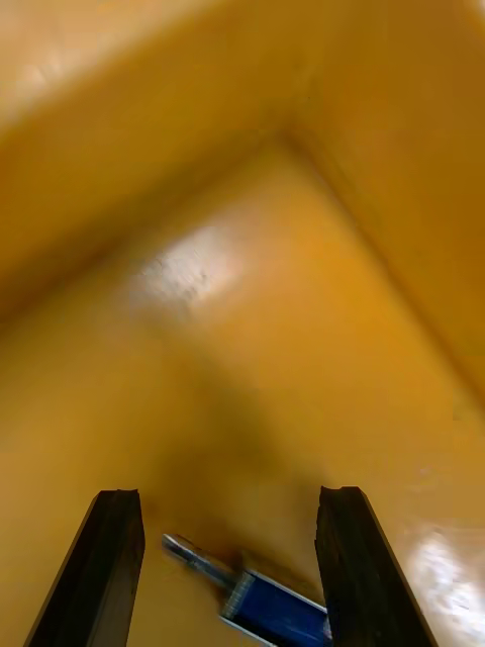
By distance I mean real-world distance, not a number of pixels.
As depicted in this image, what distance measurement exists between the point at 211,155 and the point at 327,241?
1.85 inches

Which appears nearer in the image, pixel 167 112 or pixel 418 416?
pixel 167 112

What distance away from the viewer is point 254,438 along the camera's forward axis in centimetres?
12.2

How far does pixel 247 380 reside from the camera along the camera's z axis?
0.123 metres

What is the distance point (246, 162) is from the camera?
0.418ft

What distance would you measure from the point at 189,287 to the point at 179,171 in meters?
0.035

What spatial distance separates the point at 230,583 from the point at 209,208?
113 millimetres

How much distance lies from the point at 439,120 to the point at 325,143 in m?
0.039

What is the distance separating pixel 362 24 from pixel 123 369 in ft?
0.348

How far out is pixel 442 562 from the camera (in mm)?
128

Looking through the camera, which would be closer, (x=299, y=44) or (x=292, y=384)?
(x=299, y=44)

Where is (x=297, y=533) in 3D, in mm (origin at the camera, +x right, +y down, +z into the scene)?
(20, 68, 123)

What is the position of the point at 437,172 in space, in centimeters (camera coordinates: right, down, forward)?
(4.9, -3.4, 9.5)

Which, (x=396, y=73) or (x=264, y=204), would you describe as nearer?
(x=396, y=73)

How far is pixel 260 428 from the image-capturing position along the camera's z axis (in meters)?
0.123

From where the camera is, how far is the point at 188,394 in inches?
4.74

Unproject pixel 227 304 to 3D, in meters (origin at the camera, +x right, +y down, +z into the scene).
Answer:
(-0.002, -0.003, 0.124)

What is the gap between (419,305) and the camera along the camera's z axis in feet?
0.424

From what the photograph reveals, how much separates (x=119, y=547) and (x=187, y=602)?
0.173 feet

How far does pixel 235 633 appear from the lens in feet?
0.387

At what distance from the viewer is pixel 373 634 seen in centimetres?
6.6
